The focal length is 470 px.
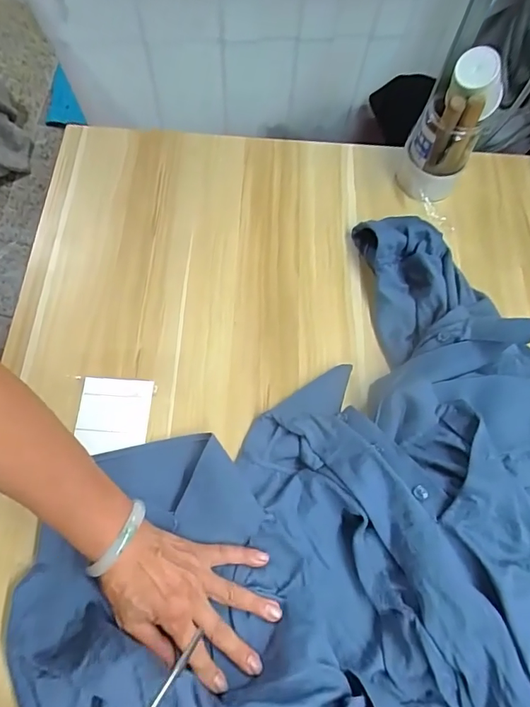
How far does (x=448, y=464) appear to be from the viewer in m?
0.440

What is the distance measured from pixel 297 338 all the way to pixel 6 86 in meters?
1.659

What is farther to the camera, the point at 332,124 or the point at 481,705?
the point at 332,124

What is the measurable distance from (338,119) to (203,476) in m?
1.002

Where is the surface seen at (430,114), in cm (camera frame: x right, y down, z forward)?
(21.4, -31.0, 60.7)

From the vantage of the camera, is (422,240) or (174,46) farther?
(174,46)

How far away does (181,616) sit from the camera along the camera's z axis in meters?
0.397

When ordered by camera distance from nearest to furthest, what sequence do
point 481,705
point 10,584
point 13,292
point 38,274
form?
1. point 481,705
2. point 10,584
3. point 38,274
4. point 13,292

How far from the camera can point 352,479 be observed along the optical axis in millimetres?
450

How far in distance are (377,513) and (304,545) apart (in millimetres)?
80

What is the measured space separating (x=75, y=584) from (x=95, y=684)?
0.082 meters

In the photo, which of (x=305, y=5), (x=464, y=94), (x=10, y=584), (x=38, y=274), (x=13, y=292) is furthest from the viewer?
(x=13, y=292)

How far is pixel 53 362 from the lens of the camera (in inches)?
20.64

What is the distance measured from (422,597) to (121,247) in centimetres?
50.4

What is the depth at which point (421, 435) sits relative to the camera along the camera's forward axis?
0.465 meters

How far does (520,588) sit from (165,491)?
329 mm

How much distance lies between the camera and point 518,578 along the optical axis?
0.392m

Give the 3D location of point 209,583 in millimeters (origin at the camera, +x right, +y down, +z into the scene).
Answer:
(-50, 207, 421)

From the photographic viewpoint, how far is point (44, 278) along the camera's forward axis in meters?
0.582

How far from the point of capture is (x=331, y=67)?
1.015 metres

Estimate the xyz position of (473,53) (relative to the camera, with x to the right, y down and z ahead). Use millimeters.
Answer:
(232, -334, 521)

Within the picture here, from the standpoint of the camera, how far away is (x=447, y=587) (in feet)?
1.288

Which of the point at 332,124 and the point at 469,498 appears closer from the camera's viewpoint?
the point at 469,498
